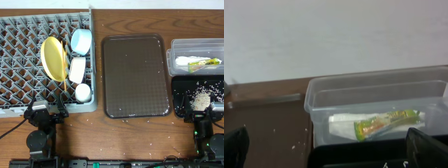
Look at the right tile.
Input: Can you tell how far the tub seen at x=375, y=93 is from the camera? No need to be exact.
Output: The depth is 0.41 meters.
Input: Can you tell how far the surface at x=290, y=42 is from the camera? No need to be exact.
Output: The depth is 0.57 meters.
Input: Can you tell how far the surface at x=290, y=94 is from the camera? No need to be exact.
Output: The depth is 0.52 meters.
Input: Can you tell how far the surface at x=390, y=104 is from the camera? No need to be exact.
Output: The depth is 0.36 meters.
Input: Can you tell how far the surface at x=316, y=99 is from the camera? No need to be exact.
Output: The depth is 0.38 meters.
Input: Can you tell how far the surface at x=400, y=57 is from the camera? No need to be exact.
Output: The depth is 0.62 meters.
